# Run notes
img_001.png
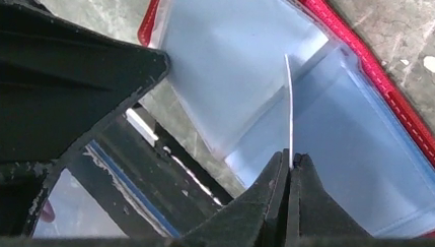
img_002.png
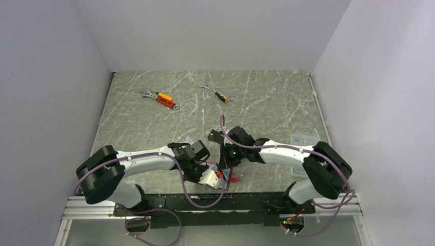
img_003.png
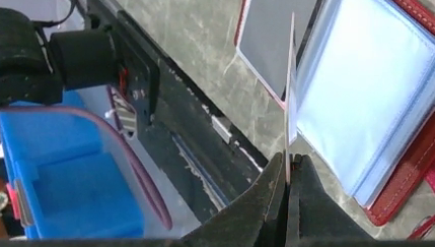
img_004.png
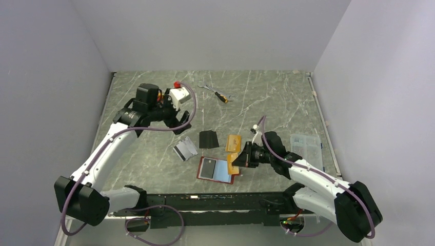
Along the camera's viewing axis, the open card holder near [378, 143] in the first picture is 15 centimeters out.
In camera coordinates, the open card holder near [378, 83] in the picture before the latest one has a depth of 19 centimeters.
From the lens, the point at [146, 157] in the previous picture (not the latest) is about 53 centimeters away.
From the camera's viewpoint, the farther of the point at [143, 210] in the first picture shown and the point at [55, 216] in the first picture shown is the point at [55, 216] in the first picture shown.
